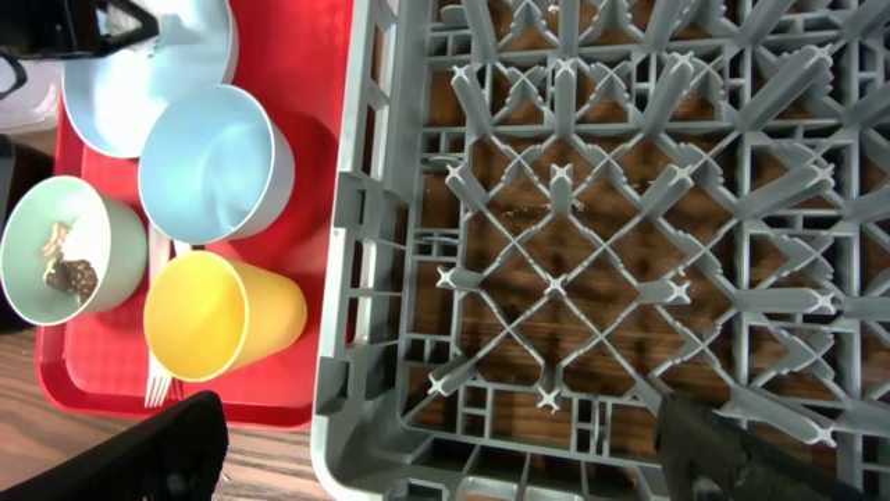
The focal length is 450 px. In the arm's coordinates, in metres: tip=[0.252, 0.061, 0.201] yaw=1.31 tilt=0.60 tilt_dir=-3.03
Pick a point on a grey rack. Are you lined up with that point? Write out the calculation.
Grey rack: pixel (558, 181)
Spot straight below the gripper: (516, 342)
Offset right in the image: about 0.026 m
Offset up in the image: about 0.084 m
Image right, in the arm's axes = (cos(yaw), sin(yaw)) = (cos(1.31), sin(1.31)) = (0.258, 0.966)
Image up, in the arm's axes = (-sin(yaw), cos(yaw)) = (-0.966, 0.258)
Move = offset right * image right + offset up * image up = 0.026 * (0.258, 0.966) + 0.084 * (-0.966, 0.258) = (-0.074, 0.047) m
New position = tip + move = (0.252, 0.061) + (-0.074, 0.047) = (0.178, 0.108) m
Distance to move = sqrt((-0.074)^2 + 0.047^2) = 0.088 m
Lined up (within 0.02 m)? 0.088 >= 0.02, so no
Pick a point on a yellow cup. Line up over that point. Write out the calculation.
Yellow cup: pixel (209, 319)
Spot straight below the gripper: (516, 342)
Offset right in the image: about -0.208 m
Offset up in the image: about 0.012 m
Image right, in the arm's axes = (cos(yaw), sin(yaw)) = (cos(1.31), sin(1.31)) = (0.258, 0.966)
Image up, in the arm's axes = (-sin(yaw), cos(yaw)) = (-0.966, 0.258)
Move = offset right * image right + offset up * image up = -0.208 * (0.258, 0.966) + 0.012 * (-0.966, 0.258) = (-0.065, -0.198) m
New position = tip + move = (0.252, 0.061) + (-0.065, -0.198) = (0.187, -0.137) m
Distance to move = sqrt((-0.065)^2 + (-0.198)^2) = 0.208 m
Lined up before the move (within 0.02 m)? 0.208 >= 0.02, so no
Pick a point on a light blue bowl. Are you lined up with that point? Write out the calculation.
Light blue bowl: pixel (209, 164)
Spot straight below the gripper: (516, 342)
Offset right in the image: about -0.255 m
Offset up in the image: about 0.138 m
Image right, in the arm's axes = (cos(yaw), sin(yaw)) = (cos(1.31), sin(1.31)) = (0.258, 0.966)
Image up, in the arm's axes = (-sin(yaw), cos(yaw)) = (-0.966, 0.258)
Move = offset right * image right + offset up * image up = -0.255 * (0.258, 0.966) + 0.138 * (-0.966, 0.258) = (-0.199, -0.211) m
New position = tip + move = (0.252, 0.061) + (-0.199, -0.211) = (0.053, -0.150) m
Distance to move = sqrt((-0.199)^2 + (-0.211)^2) = 0.290 m
Lined up (within 0.02 m)? 0.290 >= 0.02, so no
